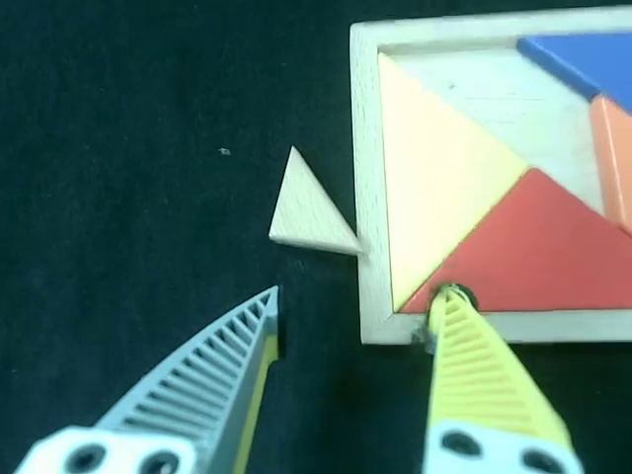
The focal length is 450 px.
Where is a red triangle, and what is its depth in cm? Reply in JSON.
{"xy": [533, 247], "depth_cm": 14.5}
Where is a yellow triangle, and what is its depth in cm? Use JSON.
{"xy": [434, 187], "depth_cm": 15.4}
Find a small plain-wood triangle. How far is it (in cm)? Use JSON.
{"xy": [305, 211], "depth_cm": 15.3}
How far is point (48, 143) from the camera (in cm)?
17.8
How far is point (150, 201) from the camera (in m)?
0.17
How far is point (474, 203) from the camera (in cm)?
15.1
